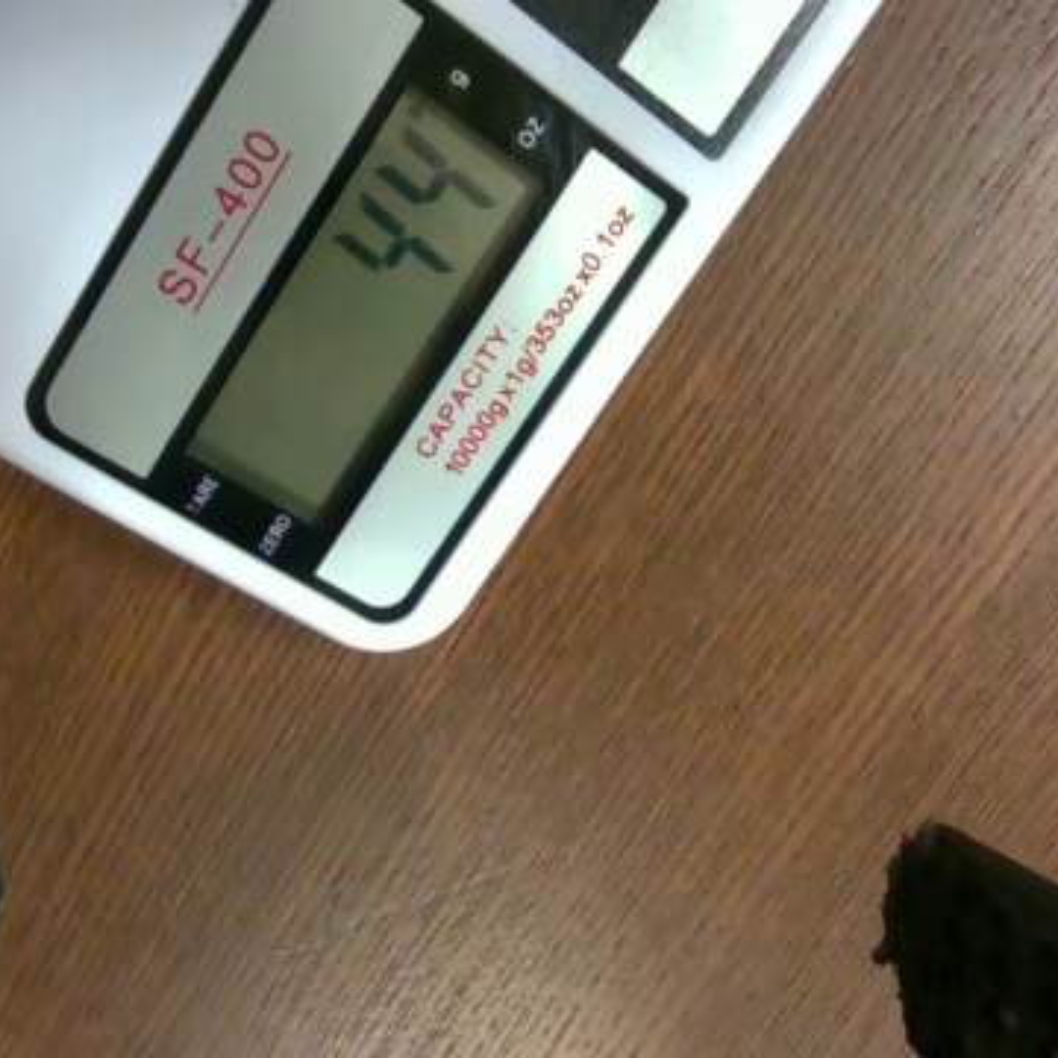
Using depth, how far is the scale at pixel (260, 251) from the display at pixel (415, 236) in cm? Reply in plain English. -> 1.9 cm or so.
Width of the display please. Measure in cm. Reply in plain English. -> It measures about 2.0 cm.
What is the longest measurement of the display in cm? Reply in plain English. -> My estimate is 5.1 cm.
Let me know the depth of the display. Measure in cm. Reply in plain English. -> Its depth is about 11.7 cm.
